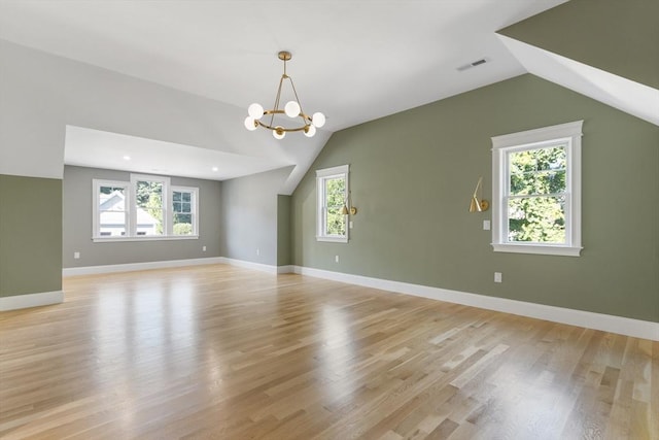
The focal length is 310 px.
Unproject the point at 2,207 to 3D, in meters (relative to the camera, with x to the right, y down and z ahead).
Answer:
(-4.55, -0.17, 4.36)

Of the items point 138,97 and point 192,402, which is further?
point 138,97

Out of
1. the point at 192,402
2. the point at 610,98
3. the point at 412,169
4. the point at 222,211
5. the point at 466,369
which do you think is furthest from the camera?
the point at 222,211

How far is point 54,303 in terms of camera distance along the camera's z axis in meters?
4.68

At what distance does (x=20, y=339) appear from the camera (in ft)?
10.6

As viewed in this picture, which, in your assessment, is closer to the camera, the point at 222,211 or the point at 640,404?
the point at 640,404

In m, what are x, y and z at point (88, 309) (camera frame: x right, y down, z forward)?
(-3.38, 1.25, 4.38)

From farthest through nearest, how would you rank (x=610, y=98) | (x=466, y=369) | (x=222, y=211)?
1. (x=222, y=211)
2. (x=610, y=98)
3. (x=466, y=369)

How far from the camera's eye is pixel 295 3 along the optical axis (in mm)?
2791

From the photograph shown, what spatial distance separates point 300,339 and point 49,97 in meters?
4.15

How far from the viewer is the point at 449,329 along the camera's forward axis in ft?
11.8

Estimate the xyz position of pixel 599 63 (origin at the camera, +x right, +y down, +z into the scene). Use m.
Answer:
(2.30, -1.33, 2.66)

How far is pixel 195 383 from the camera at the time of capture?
236 centimetres

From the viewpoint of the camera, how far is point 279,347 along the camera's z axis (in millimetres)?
3055

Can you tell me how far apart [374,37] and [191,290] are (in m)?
5.00

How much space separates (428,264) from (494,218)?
125cm

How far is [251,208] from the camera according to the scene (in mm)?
8453

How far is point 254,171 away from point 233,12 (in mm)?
5242

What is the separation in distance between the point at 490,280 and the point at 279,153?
14.7 ft

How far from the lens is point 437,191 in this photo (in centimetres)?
505

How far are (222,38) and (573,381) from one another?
4.44 m

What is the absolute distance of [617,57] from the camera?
2568 millimetres
